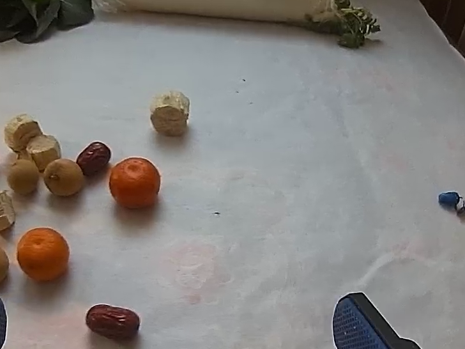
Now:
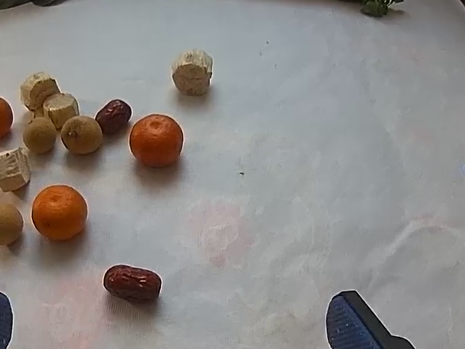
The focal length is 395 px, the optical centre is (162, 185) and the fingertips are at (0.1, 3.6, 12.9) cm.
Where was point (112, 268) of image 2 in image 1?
[92, 307]
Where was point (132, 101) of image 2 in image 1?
[111, 142]
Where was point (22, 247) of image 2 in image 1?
[8, 286]
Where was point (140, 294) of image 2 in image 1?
[120, 331]
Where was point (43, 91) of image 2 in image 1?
[26, 133]
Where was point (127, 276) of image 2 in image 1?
[107, 315]
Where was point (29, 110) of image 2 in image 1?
[13, 151]
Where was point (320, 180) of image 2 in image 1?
[293, 215]
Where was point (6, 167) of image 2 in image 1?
out of view
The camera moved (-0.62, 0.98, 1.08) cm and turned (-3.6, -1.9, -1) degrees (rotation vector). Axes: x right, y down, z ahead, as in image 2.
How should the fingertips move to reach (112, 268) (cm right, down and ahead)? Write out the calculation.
Same point in image 1: (92, 307)
Lens distortion: too large to triangulate
Depth: about 19.7 cm
Right of the camera = (x - centre x) * depth / focal length = (112 - 162) * 19.7 / 395 = -2.5 cm
Down from the camera = (y - centre y) * depth / focal length = (268 - 185) * 19.7 / 395 = 4.1 cm
From the fingertips = (right, down, depth) - fingertips = (-2.5, 4.1, 19.7) - (0.1, 3.6, 12.9) = (-2.6, 0.5, 6.8) cm
Is that point where the fingertips would close? no
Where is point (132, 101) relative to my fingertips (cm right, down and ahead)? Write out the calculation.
Same point in image 1: (111, 142)
Lens distortion: too large to triangulate
Depth: about 29.6 cm
Right of the camera = (x - centre x) * depth / focal length = (132 - 162) * 29.6 / 395 = -2.2 cm
Down from the camera = (y - centre y) * depth / focal length = (101 - 185) * 29.6 / 395 = -6.3 cm
From the fingertips = (right, down, depth) - fingertips = (-2.2, -6.3, 29.6) - (0.1, 3.6, 12.9) = (-2.3, -9.9, 16.7) cm
Is that point where the fingertips would close? no
